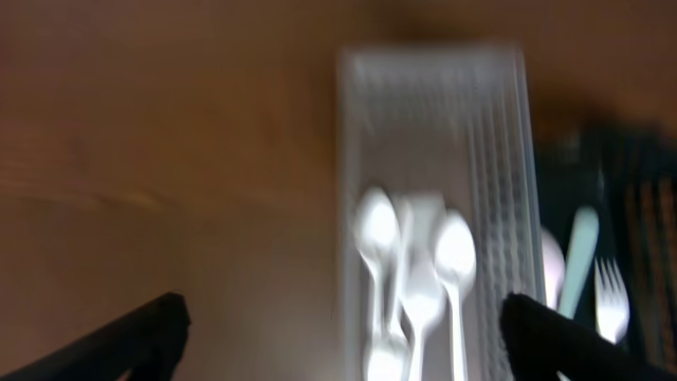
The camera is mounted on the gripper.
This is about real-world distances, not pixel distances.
[request] I want to know how far the spot at (x=274, y=296) is from the spot at (x=585, y=163).
[reply] Approx. 30.2 cm
[request] Where along the depth axis is the spot at (x=134, y=241), counting from the camera?
[reply] Approx. 31.7 cm
[request] Give me the range from the camera to the spot at (x=319, y=152).
[reply] Approx. 32.4 cm
[request] What's the camera depth reading for the spot at (x=295, y=141)?
[reply] Approx. 32.7 cm
[request] In three-dimensional space, how far apart are the spot at (x=319, y=152) and the spot at (x=134, y=241)?
[reply] Approx. 19.1 cm
[request] I want to know how far the spot at (x=583, y=67) is from the camera.
[reply] Approx. 33.1 cm
[request] If I'm looking through this camera, how far away is the spot at (x=263, y=219)?
[reply] Approx. 31.6 cm
[request] How far does the spot at (x=585, y=163) lie from the point of view of this shot?
[reply] Approx. 30.5 cm
